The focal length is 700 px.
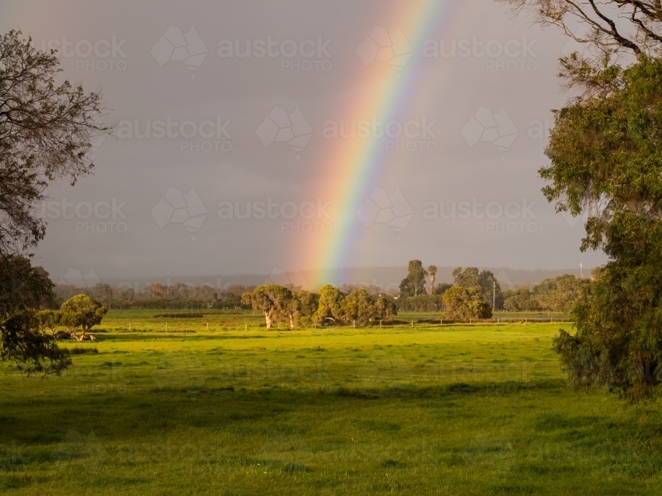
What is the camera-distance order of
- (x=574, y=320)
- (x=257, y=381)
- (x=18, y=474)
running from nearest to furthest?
(x=18, y=474)
(x=574, y=320)
(x=257, y=381)

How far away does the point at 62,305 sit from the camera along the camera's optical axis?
239 feet

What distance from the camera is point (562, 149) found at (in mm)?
16192

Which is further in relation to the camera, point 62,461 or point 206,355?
point 206,355

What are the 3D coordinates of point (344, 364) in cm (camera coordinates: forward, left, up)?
(3999, -77, -666)

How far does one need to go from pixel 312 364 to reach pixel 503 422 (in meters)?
20.6

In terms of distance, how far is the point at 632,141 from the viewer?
47.6 feet

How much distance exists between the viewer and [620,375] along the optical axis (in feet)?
50.7

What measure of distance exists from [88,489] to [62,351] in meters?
8.27

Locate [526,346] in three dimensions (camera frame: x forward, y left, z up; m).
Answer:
(53.44, -15.04, -7.60)

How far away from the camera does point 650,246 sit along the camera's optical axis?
47.4 ft

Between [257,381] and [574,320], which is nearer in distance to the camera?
[574,320]

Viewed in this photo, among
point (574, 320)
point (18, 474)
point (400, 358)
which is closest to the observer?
point (18, 474)

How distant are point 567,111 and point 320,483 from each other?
1027cm

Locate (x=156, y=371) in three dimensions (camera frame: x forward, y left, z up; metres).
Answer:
(34.73, 8.65, -6.14)

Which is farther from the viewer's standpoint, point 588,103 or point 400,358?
point 400,358

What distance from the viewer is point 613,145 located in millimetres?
15029

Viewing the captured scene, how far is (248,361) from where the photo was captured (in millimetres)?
42604

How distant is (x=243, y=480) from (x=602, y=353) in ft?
26.6

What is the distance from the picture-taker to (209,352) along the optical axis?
164 ft

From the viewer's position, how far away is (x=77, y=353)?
4651cm

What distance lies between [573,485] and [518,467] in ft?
5.34

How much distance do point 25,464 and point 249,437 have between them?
5890 mm
